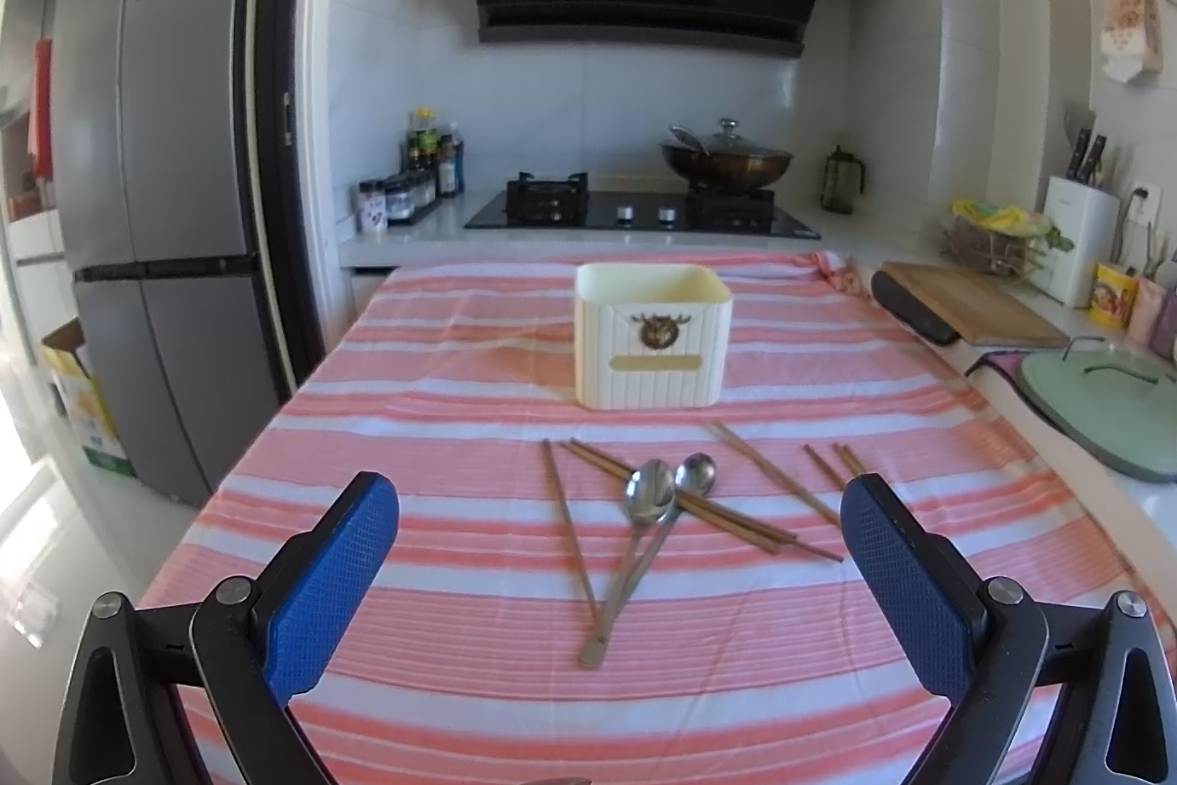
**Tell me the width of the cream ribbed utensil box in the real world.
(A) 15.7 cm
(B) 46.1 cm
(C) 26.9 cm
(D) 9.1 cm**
(A) 15.7 cm

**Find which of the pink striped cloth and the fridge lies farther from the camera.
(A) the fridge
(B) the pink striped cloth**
(A) the fridge

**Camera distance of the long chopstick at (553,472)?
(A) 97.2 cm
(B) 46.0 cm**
(B) 46.0 cm

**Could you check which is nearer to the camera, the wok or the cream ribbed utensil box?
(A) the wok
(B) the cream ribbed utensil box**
(B) the cream ribbed utensil box

